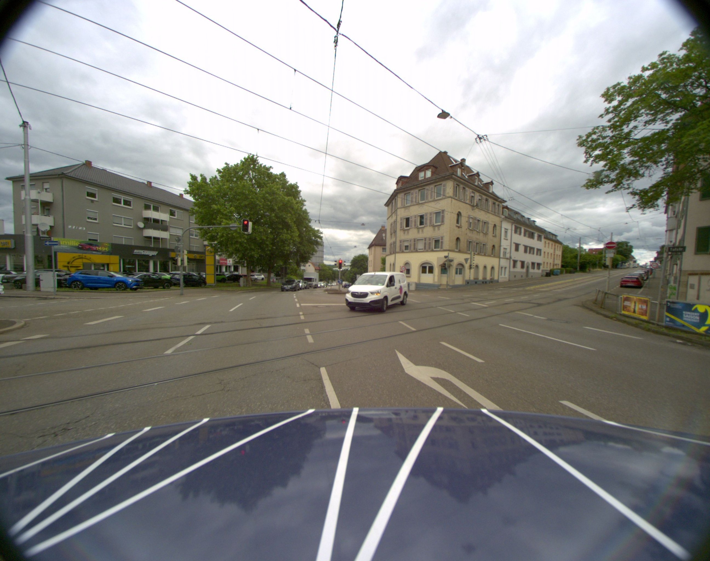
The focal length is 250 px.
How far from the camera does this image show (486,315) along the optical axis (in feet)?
37.6

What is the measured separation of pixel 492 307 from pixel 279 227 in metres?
25.8

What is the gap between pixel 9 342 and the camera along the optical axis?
604cm

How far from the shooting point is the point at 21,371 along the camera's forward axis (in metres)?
4.39

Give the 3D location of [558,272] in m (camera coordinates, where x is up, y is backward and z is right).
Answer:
(2.43, -58.65, 47.49)

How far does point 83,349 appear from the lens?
222 inches

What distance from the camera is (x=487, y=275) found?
3600 cm

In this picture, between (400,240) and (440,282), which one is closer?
(440,282)

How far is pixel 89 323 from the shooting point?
834 centimetres

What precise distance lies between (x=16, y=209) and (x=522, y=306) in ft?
184

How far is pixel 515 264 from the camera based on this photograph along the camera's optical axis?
41.7 meters

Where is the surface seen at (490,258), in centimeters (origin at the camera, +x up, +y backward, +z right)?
(353, -3596, 1938)

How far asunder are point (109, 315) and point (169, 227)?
39821 mm

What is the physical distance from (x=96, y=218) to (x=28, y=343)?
38.2 metres

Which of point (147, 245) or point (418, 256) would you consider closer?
point (418, 256)

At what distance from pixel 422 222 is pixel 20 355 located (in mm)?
32792

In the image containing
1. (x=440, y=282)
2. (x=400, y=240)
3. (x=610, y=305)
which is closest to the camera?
(x=610, y=305)

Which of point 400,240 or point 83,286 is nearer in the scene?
point 83,286

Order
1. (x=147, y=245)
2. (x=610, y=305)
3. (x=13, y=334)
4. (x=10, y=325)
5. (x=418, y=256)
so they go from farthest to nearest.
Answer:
(x=147, y=245) > (x=418, y=256) > (x=610, y=305) > (x=10, y=325) > (x=13, y=334)

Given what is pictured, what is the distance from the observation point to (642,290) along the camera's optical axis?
26834 millimetres

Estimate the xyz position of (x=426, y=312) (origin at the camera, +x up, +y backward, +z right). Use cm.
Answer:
(-139, -1181, 331)

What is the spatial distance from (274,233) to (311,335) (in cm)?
3125

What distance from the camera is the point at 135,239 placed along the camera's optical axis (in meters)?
36.7
